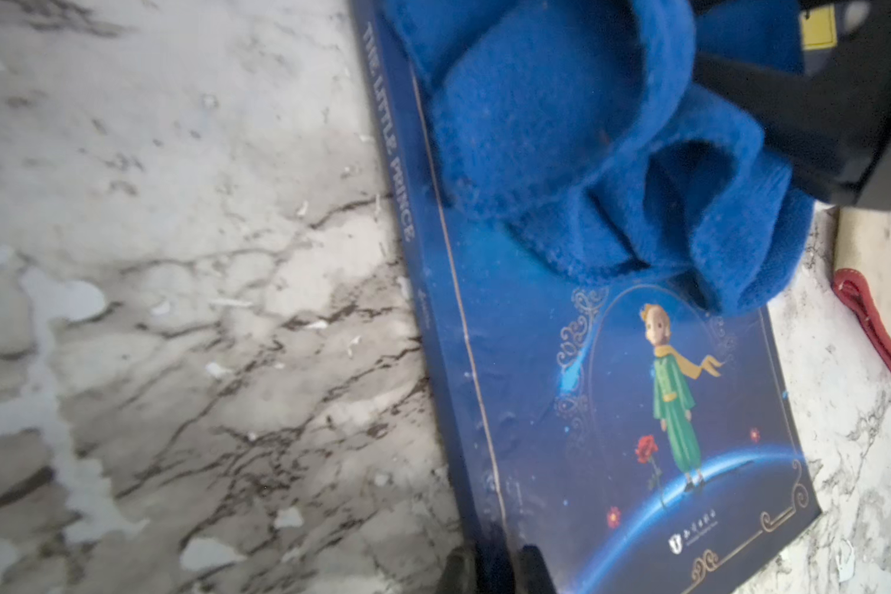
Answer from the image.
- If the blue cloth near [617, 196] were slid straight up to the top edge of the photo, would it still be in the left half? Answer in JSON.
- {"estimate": "no"}
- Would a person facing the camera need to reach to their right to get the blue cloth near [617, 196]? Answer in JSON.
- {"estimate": "no"}
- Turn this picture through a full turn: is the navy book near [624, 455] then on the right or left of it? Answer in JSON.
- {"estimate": "right"}
